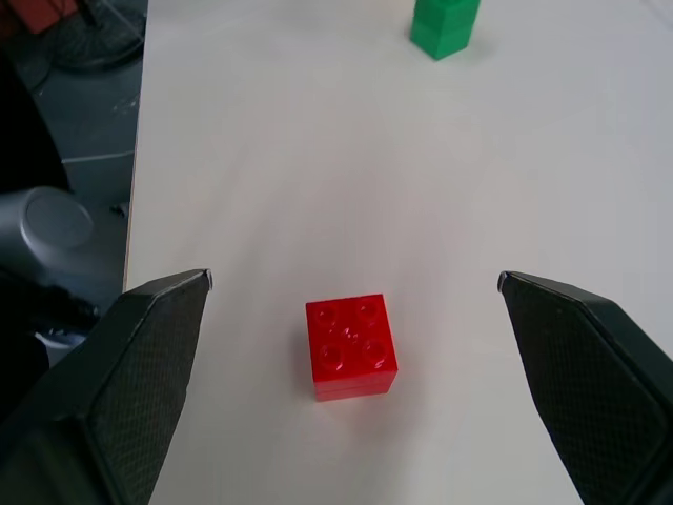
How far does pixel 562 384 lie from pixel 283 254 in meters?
0.152

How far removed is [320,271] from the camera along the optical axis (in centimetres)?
20.4

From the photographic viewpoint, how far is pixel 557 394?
0.254ft

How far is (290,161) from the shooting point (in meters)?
0.245

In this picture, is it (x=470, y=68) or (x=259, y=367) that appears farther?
(x=470, y=68)

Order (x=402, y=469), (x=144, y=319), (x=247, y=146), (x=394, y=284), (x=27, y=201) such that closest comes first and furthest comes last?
1. (x=144, y=319)
2. (x=402, y=469)
3. (x=394, y=284)
4. (x=247, y=146)
5. (x=27, y=201)

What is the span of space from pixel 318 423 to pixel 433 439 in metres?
0.046

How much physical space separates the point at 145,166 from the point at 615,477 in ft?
0.845

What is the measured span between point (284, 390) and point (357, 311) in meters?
0.050

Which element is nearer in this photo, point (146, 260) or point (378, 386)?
point (378, 386)

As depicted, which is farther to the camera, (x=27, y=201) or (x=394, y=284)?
(x=27, y=201)

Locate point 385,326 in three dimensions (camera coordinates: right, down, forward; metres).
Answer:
(0.020, 0.027, 0.153)

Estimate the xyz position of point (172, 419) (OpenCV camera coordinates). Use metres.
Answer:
(-0.030, 0.032, 0.079)

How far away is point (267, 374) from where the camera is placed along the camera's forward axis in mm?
178

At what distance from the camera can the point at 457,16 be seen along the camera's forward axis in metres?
0.275

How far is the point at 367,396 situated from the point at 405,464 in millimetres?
29

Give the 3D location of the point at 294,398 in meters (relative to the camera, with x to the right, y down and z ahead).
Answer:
(-0.015, 0.061, 0.173)

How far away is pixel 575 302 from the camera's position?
7.4 centimetres

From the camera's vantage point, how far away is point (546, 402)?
0.267 feet

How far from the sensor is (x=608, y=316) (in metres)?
0.070

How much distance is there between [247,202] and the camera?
230mm

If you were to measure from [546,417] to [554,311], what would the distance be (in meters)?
0.021

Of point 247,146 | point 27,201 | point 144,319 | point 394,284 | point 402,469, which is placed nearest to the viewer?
point 144,319
